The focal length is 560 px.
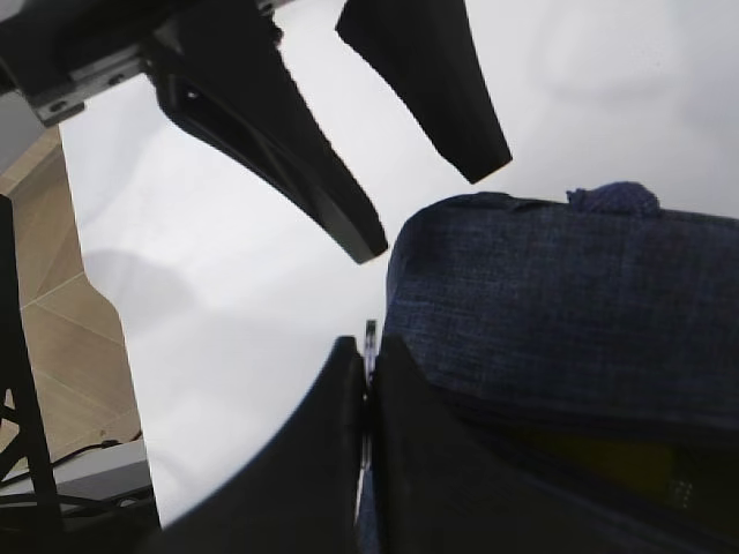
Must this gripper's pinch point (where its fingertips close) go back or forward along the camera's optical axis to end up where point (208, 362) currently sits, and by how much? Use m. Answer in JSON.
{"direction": "forward", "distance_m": 0.306}

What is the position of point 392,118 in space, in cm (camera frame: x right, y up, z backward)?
(1.6, 10.7, -44.3)

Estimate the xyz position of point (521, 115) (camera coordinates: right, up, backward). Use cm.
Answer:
(10.7, 10.0, -40.7)

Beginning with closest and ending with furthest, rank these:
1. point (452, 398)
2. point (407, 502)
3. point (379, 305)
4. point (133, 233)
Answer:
1. point (407, 502)
2. point (452, 398)
3. point (379, 305)
4. point (133, 233)

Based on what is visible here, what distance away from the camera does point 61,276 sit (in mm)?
1576

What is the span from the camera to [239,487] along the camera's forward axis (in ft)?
0.223

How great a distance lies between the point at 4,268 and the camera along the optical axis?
0.522 metres

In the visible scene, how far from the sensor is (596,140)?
382 mm

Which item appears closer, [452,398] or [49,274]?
[452,398]

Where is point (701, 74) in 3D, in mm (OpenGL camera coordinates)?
(214, 118, -372)

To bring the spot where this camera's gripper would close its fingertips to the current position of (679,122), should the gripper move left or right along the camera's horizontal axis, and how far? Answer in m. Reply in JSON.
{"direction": "right", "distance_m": 0.198}

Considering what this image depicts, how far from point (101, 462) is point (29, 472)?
0.177 metres

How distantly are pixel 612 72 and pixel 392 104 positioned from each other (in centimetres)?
16.0

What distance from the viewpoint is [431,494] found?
0.066 meters

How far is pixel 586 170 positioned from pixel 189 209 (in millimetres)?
315

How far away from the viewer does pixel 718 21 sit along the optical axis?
0.379 metres

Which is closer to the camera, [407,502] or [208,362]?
[407,502]

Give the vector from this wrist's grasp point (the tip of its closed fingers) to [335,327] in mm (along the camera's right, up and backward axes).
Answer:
(-25, -26, -280)

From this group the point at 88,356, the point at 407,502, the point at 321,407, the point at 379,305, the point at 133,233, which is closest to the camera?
the point at 407,502

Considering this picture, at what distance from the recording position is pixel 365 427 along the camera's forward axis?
0.342 ft

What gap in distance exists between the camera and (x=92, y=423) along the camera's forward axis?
4.554ft

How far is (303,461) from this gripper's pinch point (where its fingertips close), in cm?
4.8

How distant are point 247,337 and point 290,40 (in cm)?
26.9

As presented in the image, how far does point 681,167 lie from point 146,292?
40.4cm

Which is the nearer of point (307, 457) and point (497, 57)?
point (307, 457)

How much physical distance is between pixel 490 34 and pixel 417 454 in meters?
0.423

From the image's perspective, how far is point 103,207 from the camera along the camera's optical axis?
0.519m
